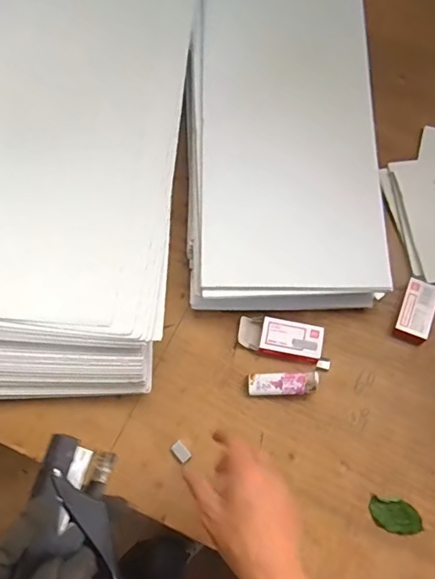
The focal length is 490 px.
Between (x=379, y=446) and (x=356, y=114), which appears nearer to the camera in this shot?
(x=379, y=446)

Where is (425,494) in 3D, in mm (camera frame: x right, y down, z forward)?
(218, 215, 482)

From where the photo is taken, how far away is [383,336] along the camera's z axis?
1.807 feet

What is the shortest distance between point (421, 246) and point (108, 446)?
1.415ft

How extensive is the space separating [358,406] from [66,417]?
32.0 cm

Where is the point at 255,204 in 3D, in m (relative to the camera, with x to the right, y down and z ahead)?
(0.046, -0.098, 0.597)

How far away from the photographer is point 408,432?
0.507m

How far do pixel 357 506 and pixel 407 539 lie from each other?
5.9 cm

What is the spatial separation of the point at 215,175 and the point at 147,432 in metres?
0.311

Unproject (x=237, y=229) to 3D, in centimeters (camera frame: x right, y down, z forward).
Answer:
(2.4, -6.6, 57.8)

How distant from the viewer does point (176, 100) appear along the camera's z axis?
0.614 m

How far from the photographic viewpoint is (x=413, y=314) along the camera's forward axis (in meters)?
0.549

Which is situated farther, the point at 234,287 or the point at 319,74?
the point at 319,74

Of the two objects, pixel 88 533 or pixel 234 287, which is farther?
pixel 234 287

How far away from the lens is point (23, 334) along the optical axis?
1.659 feet

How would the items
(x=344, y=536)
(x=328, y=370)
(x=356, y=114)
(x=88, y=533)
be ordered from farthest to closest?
(x=356, y=114), (x=328, y=370), (x=344, y=536), (x=88, y=533)

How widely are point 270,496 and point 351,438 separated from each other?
0.168m

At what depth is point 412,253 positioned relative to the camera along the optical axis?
0.587 meters

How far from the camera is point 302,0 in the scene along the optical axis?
0.685 metres

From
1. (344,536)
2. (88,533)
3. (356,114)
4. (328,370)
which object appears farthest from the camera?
(356,114)

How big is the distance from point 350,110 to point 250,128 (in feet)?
0.414

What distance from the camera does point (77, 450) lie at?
38.7 cm

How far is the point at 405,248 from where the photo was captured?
587mm
